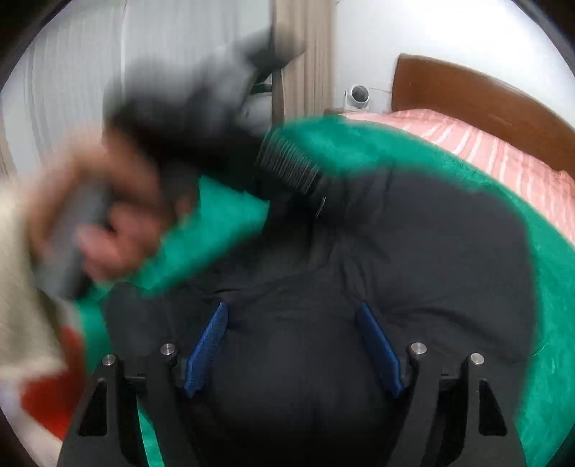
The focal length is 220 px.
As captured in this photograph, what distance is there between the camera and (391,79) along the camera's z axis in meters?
1.295

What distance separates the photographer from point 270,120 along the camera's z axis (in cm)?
177.5

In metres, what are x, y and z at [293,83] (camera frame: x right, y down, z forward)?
(0.039, -1.411, 1.529)

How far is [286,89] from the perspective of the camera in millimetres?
1541

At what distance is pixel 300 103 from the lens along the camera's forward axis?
1.686 meters

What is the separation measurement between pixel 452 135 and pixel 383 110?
876 mm

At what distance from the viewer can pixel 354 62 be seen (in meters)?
1.427

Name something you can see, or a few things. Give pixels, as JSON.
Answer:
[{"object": "wooden headboard", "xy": [484, 93]}, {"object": "ribbed cuff", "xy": [291, 165]}]

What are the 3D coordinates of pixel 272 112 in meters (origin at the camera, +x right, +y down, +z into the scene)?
(-0.144, -1.208, 1.726)

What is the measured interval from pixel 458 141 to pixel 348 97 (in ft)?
3.555

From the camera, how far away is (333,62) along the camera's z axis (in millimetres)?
1519

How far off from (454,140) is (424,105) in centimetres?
57.1

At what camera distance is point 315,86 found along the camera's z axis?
1629mm

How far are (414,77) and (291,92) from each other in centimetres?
104.9

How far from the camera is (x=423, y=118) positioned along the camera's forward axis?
1074mm
